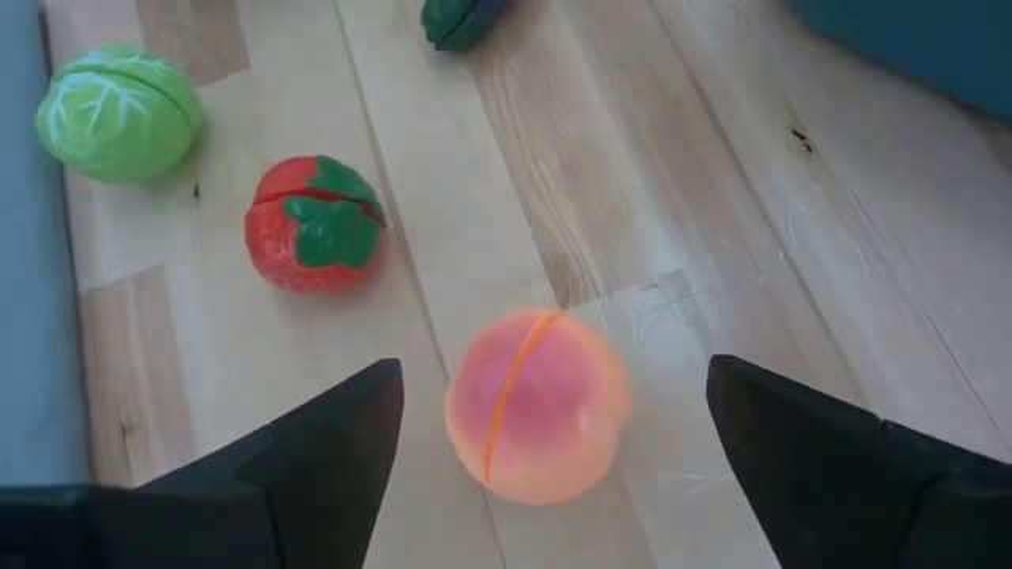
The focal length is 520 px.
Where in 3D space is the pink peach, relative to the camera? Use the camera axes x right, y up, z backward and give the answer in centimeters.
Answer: (0.8, -2.9, -12.7)
